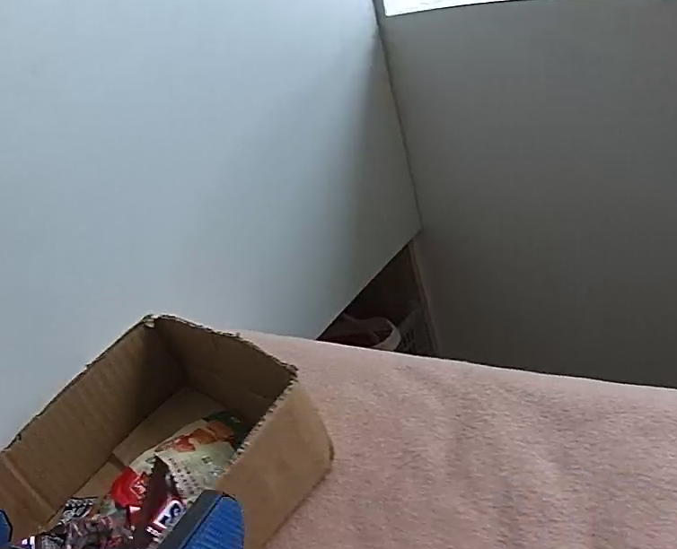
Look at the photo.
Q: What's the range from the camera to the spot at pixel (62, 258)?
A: roughly 0.396 metres
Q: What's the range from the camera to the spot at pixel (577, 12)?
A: roughly 0.528 metres
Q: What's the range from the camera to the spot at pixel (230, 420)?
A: roughly 0.338 metres
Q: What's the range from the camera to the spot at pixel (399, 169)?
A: roughly 0.755 metres
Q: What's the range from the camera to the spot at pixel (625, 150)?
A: roughly 0.572 metres
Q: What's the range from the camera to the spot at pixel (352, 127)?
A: roughly 0.668 metres
